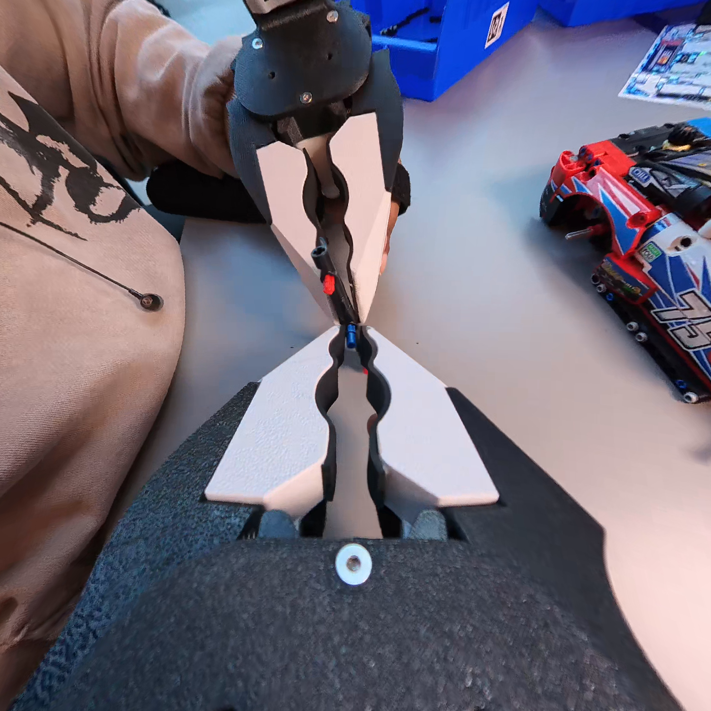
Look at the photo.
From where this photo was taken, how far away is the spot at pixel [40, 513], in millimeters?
142 mm

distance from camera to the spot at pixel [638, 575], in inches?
5.2 in

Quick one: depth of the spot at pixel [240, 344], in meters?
0.216 m

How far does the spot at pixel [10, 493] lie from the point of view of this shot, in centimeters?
13.4 cm

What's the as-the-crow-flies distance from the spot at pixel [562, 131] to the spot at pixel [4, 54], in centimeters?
46.7 cm

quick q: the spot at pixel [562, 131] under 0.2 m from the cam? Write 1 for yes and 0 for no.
0

